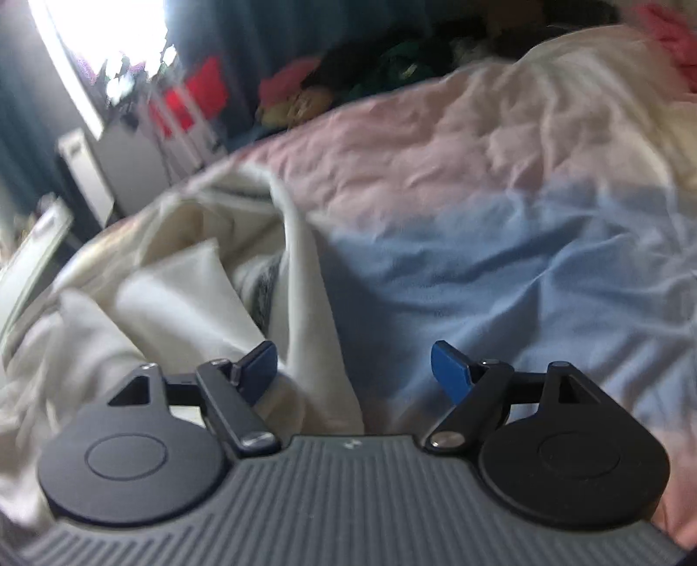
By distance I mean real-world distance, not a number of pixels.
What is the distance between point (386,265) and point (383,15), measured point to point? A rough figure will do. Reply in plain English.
Measured point to point, point (386,265) and point (383,15) are 139 centimetres apart.
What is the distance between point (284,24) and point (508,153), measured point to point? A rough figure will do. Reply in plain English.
Measured point to point, point (284,24) and point (508,153) are 129 centimetres apart.
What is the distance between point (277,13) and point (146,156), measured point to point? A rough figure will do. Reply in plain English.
Measured point to point, point (277,13) and point (146,156) are 96 centimetres apart.
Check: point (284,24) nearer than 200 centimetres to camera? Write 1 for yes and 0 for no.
1
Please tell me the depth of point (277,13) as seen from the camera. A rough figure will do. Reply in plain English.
Point (277,13) has a depth from the camera of 101 centimetres.
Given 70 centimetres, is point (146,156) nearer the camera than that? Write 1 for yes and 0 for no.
0
